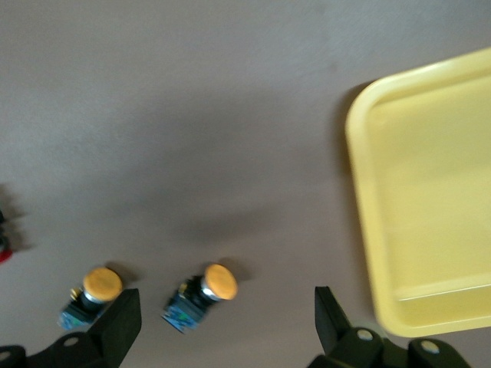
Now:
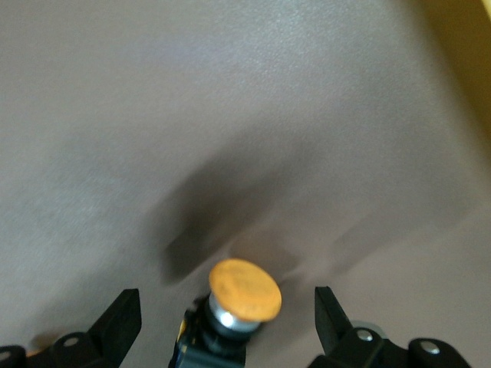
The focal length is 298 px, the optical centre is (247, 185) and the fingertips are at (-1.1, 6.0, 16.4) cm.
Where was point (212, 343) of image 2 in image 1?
[196, 299]
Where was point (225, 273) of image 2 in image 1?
[213, 272]
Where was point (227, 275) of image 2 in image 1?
[214, 273]
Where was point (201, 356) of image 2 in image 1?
[189, 303]
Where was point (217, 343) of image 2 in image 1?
[199, 300]
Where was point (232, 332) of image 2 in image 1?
[208, 298]
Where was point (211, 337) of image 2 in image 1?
[197, 297]
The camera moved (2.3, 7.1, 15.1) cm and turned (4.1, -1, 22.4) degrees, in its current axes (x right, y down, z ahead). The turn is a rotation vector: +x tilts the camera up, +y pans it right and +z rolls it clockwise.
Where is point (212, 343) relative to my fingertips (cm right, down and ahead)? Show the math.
Match in image 1: (196, 299)
Lens distortion: small
With the camera's turn undone = (196, 299) rotated by (-4.1, 1, -22.4) degrees = (253, 334)
Disparity in x = 253 − 212 = 41 px
Pixels from centre = 253 − 247 = 6 px
Depth = (focal length × move right − pixels from centre × move ahead) / disparity = (298 × 2.3 − 6 × 15.1) / 41 = (685.4 − 90.6) / 41 = 594.8 / 41 = 14.5 cm
Right of the camera = (x − centre x) × depth / focal length = (212 − 247) × 14.5 / 298 = -1.7 cm
Down from the camera = (y − centre y) × depth / focal length = (343 − 185) × 14.5 / 298 = 7.7 cm
Offset = (right, down, depth) − fingertips = (-1.7, 7.7, 14.5) − (-1.1, 6.0, 16.4) = (-0.6, 1.7, -1.9) cm
If I closed now, would that point be between the fingertips? maybe
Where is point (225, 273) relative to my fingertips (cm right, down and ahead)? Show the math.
Match in image 1: (213, 272)
Lens distortion: small
With the camera's turn undone = (213, 272) rotated by (-4.1, 1, -22.4) degrees = (258, 301)
Disparity in x = 258 − 225 = 33 px
Pixels from centre = 258 − 247 = 11 px
Depth = (focal length × move right − pixels from centre × move ahead) / disparity = (298 × 2.3 − 11 × 15.1) / 33 = (685.4 − 166.1) / 33 = 519.3 / 33 = 15.7 cm
Right of the camera = (x − centre x) × depth / focal length = (225 − 247) × 15.7 / 298 = -1.2 cm
Down from the camera = (y − centre y) × depth / focal length = (273 − 185) × 15.7 / 298 = 4.6 cm
Offset = (right, down, depth) − fingertips = (-1.2, 4.6, 15.7) − (-1.1, 6.0, 16.4) = (-0.1, -1.4, -0.7) cm
If I closed now, would that point be between the fingertips? maybe
